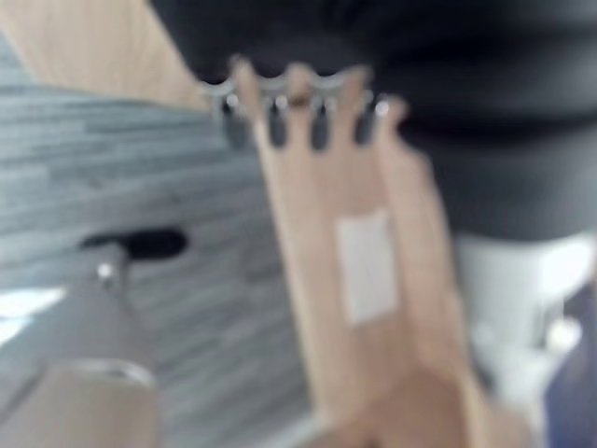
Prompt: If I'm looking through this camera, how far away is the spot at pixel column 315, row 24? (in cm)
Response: ~7 cm

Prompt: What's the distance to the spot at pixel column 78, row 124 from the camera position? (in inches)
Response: ~19 in

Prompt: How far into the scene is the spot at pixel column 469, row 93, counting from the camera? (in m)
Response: ~0.06 m

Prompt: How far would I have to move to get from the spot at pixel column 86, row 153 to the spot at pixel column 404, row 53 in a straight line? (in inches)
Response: ~23 in

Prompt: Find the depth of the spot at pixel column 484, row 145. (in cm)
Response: ~7 cm

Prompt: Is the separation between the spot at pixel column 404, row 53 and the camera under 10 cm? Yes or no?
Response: Yes

